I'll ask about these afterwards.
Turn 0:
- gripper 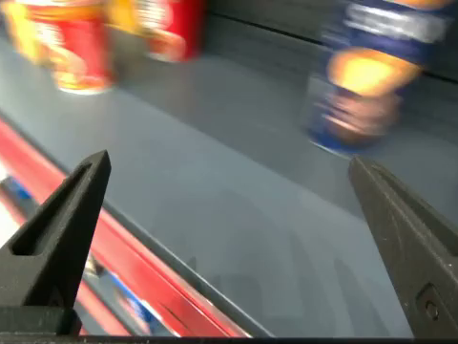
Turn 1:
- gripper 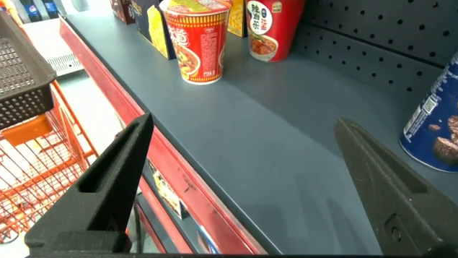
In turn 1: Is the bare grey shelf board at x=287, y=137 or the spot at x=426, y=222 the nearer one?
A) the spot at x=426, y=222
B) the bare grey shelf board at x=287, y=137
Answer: A) the spot at x=426, y=222
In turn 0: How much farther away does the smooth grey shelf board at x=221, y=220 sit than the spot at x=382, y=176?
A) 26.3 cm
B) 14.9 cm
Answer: B) 14.9 cm
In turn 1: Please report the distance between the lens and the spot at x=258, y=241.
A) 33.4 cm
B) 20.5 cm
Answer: B) 20.5 cm
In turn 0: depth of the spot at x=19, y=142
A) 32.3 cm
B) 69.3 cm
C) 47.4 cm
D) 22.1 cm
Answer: A) 32.3 cm
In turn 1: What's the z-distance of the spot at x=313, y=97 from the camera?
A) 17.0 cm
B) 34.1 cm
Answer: B) 34.1 cm
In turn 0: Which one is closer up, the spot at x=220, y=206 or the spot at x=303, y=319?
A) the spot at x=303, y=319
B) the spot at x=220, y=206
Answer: A) the spot at x=303, y=319
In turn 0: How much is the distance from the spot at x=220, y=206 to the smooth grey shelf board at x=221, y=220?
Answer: 1.4 cm
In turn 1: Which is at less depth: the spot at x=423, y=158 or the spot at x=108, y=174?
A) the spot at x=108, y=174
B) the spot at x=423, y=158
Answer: A) the spot at x=108, y=174
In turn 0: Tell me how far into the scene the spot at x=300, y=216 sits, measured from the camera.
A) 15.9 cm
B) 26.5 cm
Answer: B) 26.5 cm
